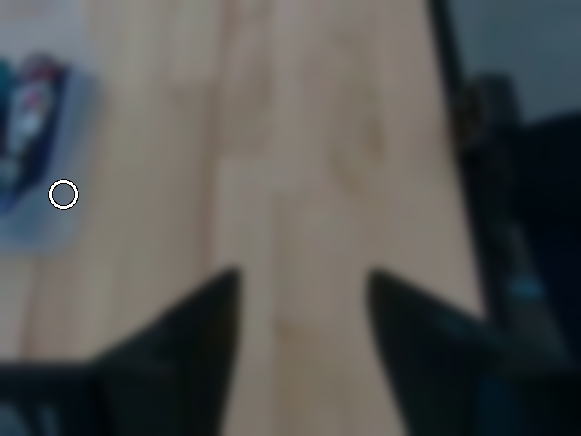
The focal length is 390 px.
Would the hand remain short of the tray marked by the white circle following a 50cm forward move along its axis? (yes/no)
No
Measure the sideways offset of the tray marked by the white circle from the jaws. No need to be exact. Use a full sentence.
The lateral shift required before the jaws line up with the tray marked by the white circle is 18cm to the left.
